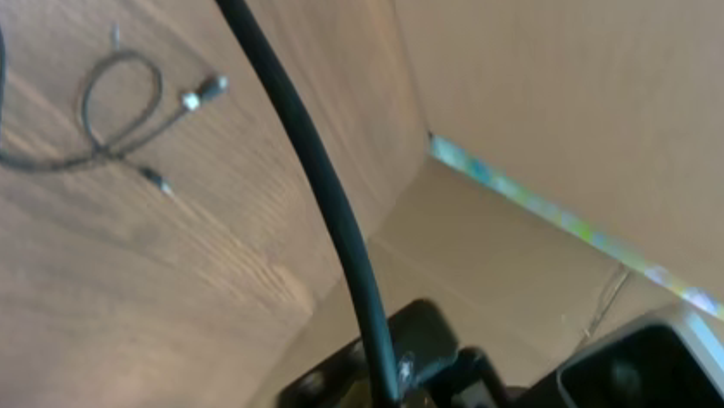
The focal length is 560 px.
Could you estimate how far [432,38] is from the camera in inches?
31.23

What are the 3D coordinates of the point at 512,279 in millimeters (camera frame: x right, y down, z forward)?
(281, 140, 1030)

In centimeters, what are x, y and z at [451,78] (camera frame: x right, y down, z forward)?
(13.8, -19.1, 85.4)

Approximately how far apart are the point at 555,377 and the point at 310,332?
0.939m

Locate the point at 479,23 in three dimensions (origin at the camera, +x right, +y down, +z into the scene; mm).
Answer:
(146, -224, 691)

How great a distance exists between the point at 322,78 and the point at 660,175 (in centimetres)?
45.5

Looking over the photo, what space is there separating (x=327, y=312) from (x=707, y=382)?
97.0 cm

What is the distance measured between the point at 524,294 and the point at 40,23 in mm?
848

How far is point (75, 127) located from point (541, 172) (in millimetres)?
699

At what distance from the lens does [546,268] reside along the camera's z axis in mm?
1022

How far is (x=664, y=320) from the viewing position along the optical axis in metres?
0.160

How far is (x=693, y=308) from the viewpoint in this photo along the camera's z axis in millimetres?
933

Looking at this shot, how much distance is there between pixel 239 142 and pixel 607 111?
1.453ft

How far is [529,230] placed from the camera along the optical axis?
105.9cm

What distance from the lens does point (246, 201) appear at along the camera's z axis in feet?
2.406

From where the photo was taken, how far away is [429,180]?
45.36 inches

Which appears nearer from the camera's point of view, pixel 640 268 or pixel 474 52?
pixel 474 52

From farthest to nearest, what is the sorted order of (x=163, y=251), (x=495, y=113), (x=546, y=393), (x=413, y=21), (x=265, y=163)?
(x=495, y=113) > (x=413, y=21) > (x=265, y=163) > (x=163, y=251) > (x=546, y=393)

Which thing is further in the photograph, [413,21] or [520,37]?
[413,21]

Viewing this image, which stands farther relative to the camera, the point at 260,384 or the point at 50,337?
the point at 260,384

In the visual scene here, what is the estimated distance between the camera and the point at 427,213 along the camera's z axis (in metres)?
1.124

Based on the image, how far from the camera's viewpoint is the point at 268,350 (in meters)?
1.012

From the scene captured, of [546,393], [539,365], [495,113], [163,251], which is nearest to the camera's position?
[546,393]
